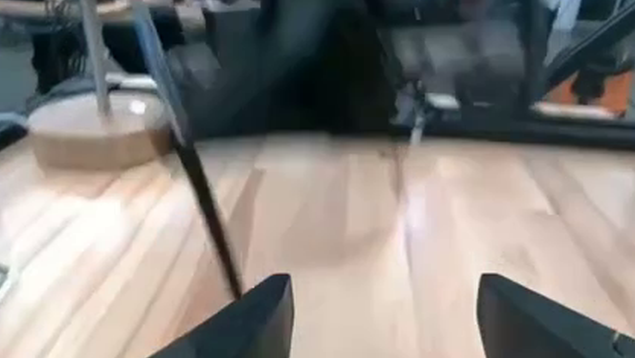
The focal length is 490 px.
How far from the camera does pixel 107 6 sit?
5.760ft

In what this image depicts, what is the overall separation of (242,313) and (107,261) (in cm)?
28.3

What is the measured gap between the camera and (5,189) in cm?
42.3

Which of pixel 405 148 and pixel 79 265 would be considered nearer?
pixel 79 265

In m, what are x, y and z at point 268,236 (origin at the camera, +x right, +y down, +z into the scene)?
(-0.036, 0.044, 0.369)

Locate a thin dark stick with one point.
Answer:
(201, 195)

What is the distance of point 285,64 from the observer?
0.627ft

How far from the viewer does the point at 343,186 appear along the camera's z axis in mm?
448

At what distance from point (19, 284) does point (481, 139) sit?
473 millimetres

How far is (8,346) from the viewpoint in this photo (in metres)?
0.262

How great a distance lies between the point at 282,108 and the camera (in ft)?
0.640

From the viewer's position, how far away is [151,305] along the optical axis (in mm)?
295

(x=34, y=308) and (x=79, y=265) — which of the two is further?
(x=79, y=265)

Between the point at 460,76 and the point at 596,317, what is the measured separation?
0.668 feet

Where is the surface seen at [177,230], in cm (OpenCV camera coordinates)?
(-10.4, 3.9, 37.4)

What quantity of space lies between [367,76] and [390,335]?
0.503ft

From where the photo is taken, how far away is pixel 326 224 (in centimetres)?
38.8

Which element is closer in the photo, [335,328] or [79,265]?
[335,328]
